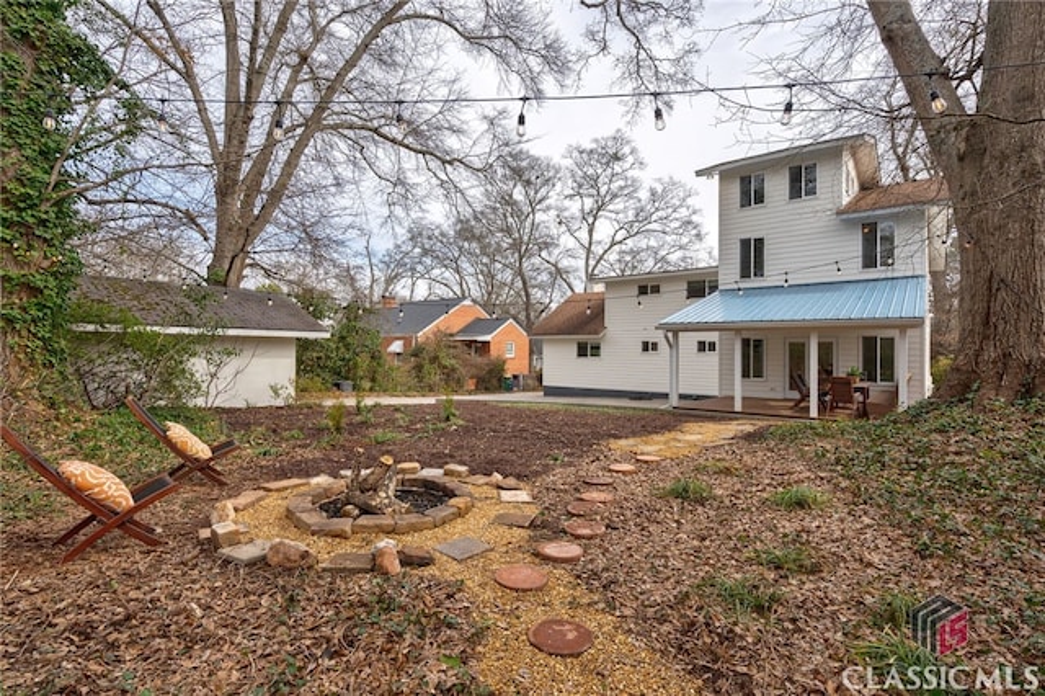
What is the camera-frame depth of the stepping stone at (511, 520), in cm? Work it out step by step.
Edges: (494, 516), (533, 522)
Actual size across the line of sight ≈ 29.8 cm
Size in the image = √((533 − 494)² + (522 − 516)²) = 39 px
Focal length ≈ 500 px
Distance = focal length × actual size ÷ size in the image = 500 × 29.8 ÷ 39 = 382.1 cm
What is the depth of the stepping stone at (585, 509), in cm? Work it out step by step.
Edges: (566, 507), (600, 510)
Actual size across the line of sight ≈ 27.5 cm
Size in the image = √((600 − 566)² + (510 − 507)²) = 34 px
Distance = focal length × actual size ÷ size in the image = 500 × 27.5 ÷ 34 = 404.4 cm
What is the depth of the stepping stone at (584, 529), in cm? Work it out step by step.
Edges: (562, 527), (605, 531)
Actual size across the line of sight ≈ 30.8 cm
Size in the image = √((605 − 562)² + (531 − 527)²) = 43 px
Distance = focal length × actual size ÷ size in the image = 500 × 30.8 ÷ 43 = 358.1 cm
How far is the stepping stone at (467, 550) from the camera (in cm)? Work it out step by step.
Edges: (436, 548), (491, 547)
Actual size across the line of sight ≈ 35.1 cm
Size in the image = √((491 − 436)² + (548 − 547)²) = 55 px
Distance = focal length × actual size ÷ size in the image = 500 × 35.1 ÷ 55 = 319.1 cm
